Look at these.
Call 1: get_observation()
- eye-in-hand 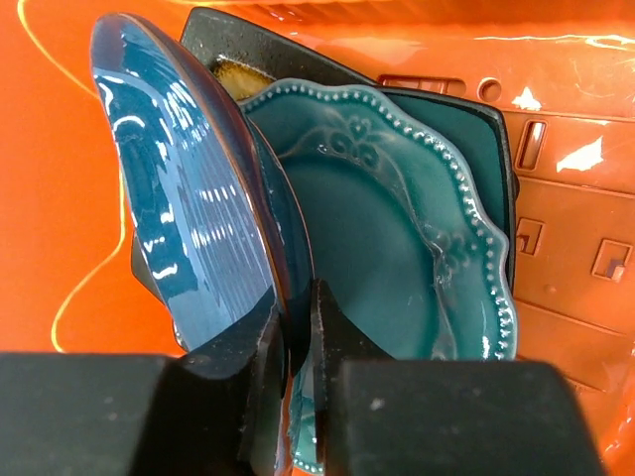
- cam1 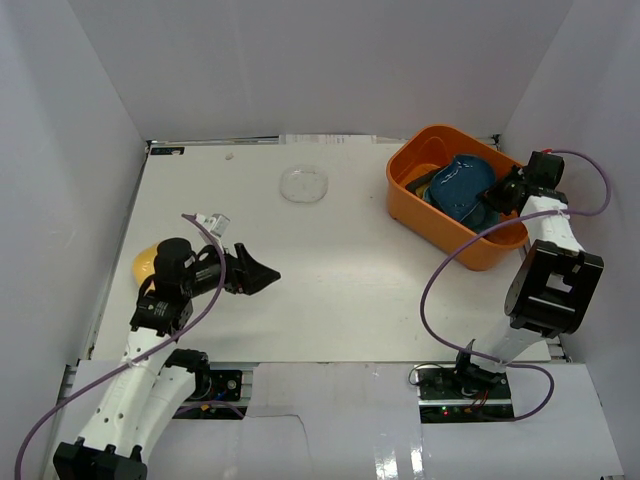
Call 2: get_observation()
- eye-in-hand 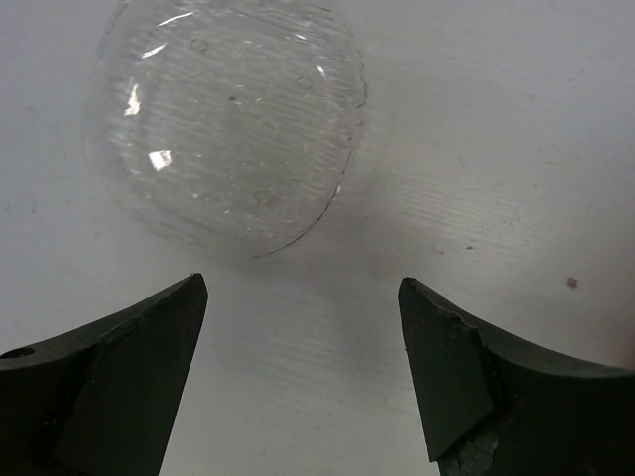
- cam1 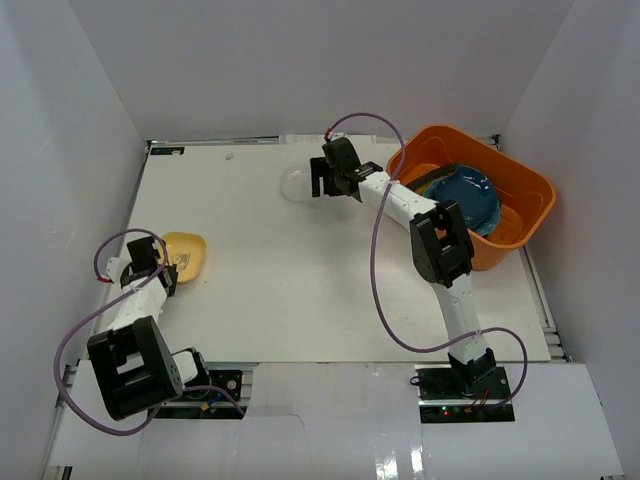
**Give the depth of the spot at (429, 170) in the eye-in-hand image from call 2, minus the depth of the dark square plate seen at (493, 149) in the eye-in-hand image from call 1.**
5.7 cm.

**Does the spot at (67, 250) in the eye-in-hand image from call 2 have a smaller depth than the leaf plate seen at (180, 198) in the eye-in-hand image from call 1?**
No.

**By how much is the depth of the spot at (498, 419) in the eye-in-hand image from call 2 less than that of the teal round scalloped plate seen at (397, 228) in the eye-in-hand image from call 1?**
9.4 cm.

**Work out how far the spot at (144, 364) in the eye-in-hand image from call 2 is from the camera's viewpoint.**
Approx. 9.8 cm.

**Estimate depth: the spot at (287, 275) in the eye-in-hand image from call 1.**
Approx. 11.9 cm.

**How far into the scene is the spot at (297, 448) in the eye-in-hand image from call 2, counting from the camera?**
Approx. 22.4 cm.

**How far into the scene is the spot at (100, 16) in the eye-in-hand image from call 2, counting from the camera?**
Approx. 21.5 cm.

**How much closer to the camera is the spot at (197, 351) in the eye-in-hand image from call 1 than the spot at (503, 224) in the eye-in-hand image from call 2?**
12.1 cm.

